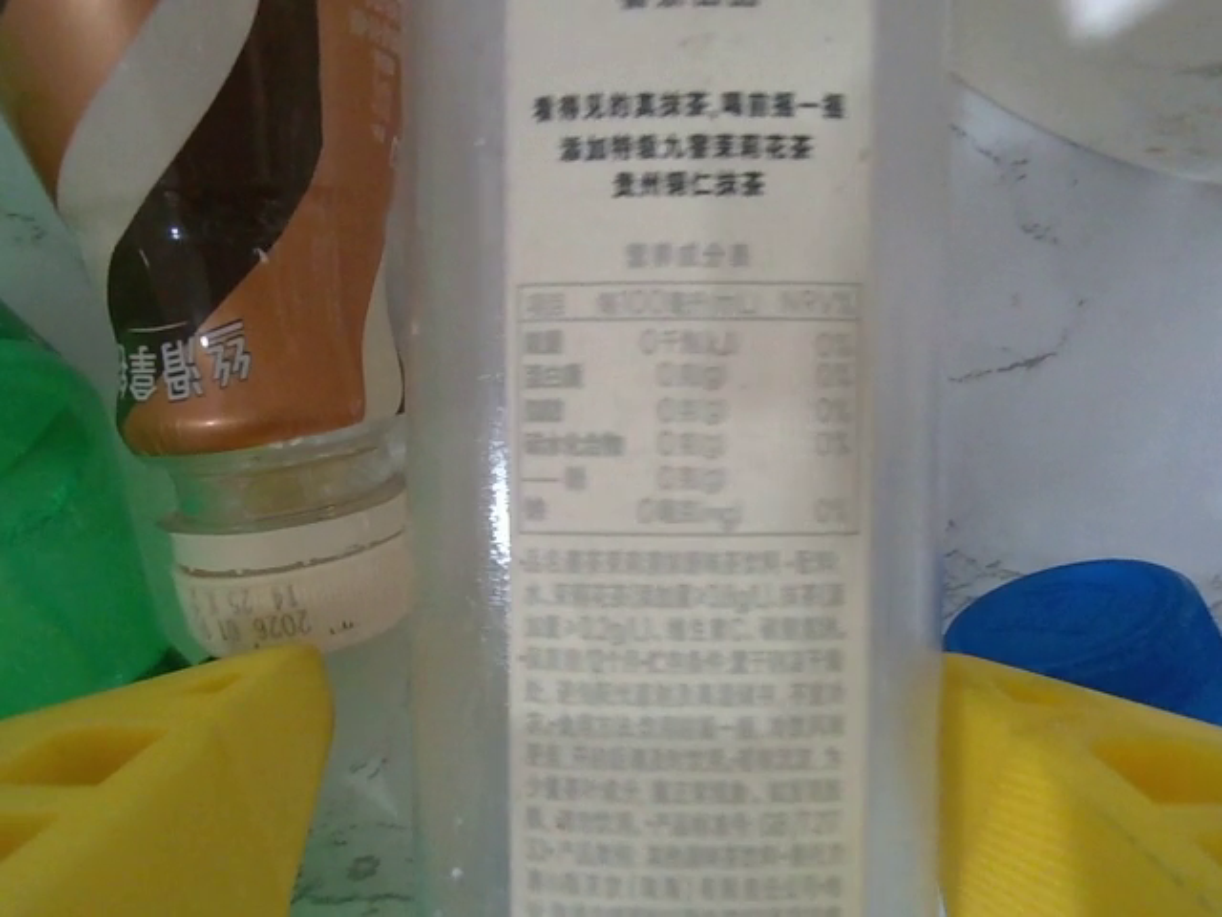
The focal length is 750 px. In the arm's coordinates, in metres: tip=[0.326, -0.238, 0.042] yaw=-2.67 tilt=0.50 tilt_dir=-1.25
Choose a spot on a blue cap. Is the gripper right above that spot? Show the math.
Blue cap: at (1121, 629)
Spot straight below the gripper: (615, 688)
Error right in the picture ≈ 0.063 m
Error up in the picture ≈ 0.008 m
Picture right, in the arm's axes = (cos(yaw), sin(yaw)) = (cos(-2.67), sin(-2.67)) = (-0.891, -0.454)
Picture up, in the arm's axes = (-sin(yaw), cos(yaw)) = (0.454, -0.891)
Move = error right × picture right + error up × picture up = 0.063 × (-0.891, -0.454) + 0.008 × (0.454, -0.891) = (-0.053, -0.036) m
New position = tip + move = (0.326, -0.238) + (-0.053, -0.036) = (0.273, -0.274) m
Distance to move = √((-0.053)² + (-0.036)²) = 0.064 m
Lined up (within 0.02 m)? 0.064 ≥ 0.02, so no
